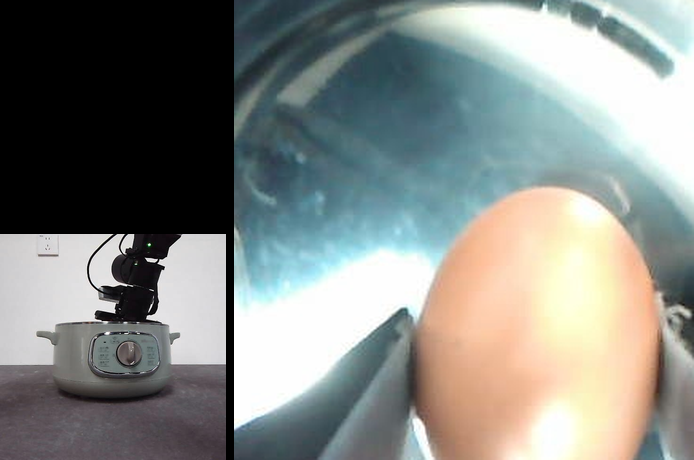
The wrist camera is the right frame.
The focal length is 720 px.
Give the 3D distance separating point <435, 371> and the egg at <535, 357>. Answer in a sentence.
A string stretched from point <435, 371> to the egg at <535, 357> would measure 1.8 centimetres.
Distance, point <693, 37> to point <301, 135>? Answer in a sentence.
The vector from point <693, 37> to point <301, 135> has a length of 9.2 centimetres.
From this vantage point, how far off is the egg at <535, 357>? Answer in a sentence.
In camera coordinates, the egg at <535, 357> has a depth of 11.1 centimetres.
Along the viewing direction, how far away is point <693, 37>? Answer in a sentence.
Point <693, 37> appears at a camera distance of 14.5 centimetres.
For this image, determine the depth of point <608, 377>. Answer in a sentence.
The depth of point <608, 377> is 11.4 centimetres.
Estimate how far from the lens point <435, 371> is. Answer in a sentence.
The range from the camera to point <435, 371> is 11.9 centimetres.
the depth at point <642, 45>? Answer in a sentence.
The camera is separated from point <642, 45> by 15.4 centimetres.
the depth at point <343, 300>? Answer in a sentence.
Point <343, 300> appears at a camera distance of 17.4 centimetres.
